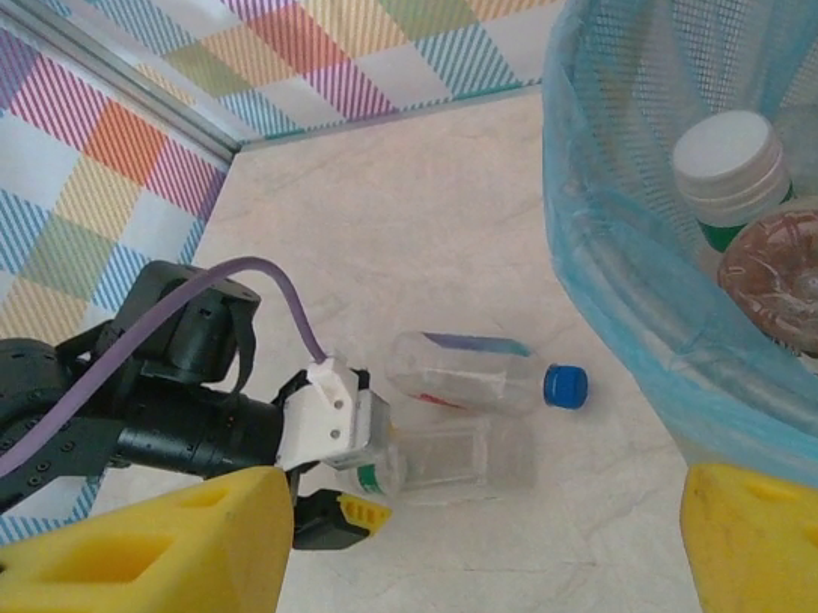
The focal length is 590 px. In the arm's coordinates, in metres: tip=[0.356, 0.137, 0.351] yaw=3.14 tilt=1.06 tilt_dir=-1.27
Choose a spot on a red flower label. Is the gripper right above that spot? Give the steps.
Red flower label: pixel (469, 369)
Going straight down, the gripper lands at: (750, 582)
Offset right in the picture ≈ -0.164 m
Offset up in the picture ≈ 0.150 m
Picture right, in the arm's axes = (cos(yaw), sin(yaw)) = (cos(3.14), sin(3.14)) = (-1.000, 0.002)
Picture up, in the arm's axes = (-sin(yaw), cos(yaw)) = (-0.002, -1.000)
Move = offset right × picture right + offset up × picture up = -0.164 × (-1.000, 0.002) + 0.150 × (-0.002, -1.000) = (0.164, -0.150) m
Goal = tip + move = (0.356, 0.137) + (0.164, -0.150) = (0.520, -0.013) m
Length of the move = √(0.164² + (-0.150)²) = 0.222 m
Lined up (within 0.02 m)? 0.222 ≥ 0.02, so no
